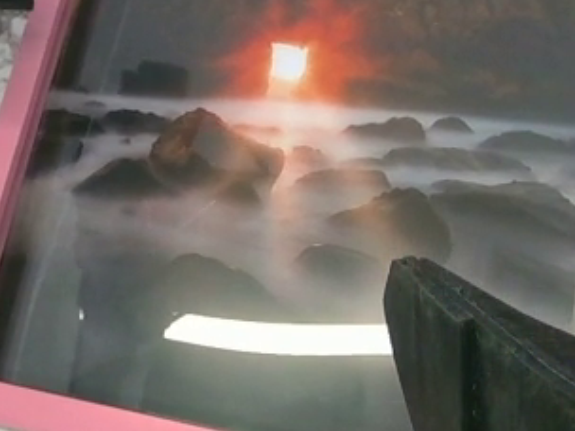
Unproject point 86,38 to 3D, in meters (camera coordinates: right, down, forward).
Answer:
(-0.125, -0.110, 0.446)

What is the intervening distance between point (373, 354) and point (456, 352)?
232 mm

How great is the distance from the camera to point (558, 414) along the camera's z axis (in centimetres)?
8.5

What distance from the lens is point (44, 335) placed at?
15.43 inches

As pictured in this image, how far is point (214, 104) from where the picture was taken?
40.5 cm

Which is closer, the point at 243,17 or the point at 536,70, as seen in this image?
the point at 536,70

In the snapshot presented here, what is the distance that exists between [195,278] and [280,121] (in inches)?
3.66

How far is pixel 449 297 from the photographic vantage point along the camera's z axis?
0.403ft

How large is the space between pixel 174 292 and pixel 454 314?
276 millimetres

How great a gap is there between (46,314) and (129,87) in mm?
138

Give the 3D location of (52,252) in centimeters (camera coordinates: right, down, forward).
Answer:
(-13.2, 2.1, 40.7)

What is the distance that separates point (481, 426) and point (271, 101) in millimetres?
304

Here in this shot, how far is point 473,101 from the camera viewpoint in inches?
14.47

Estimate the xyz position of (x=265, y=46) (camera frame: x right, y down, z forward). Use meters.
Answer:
(-0.012, -0.093, 0.408)

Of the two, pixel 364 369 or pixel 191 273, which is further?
pixel 191 273

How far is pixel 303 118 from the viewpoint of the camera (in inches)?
15.27

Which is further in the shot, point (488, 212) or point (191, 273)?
point (191, 273)

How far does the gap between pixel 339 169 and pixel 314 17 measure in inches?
3.56

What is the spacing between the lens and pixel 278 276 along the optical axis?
36.6 cm

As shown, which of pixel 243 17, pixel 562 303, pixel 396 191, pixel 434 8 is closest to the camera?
pixel 562 303

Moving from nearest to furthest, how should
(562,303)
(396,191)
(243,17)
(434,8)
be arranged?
(562,303) < (396,191) < (434,8) < (243,17)

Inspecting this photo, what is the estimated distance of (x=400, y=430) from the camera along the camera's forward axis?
331mm

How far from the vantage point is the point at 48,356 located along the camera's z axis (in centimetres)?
38.7
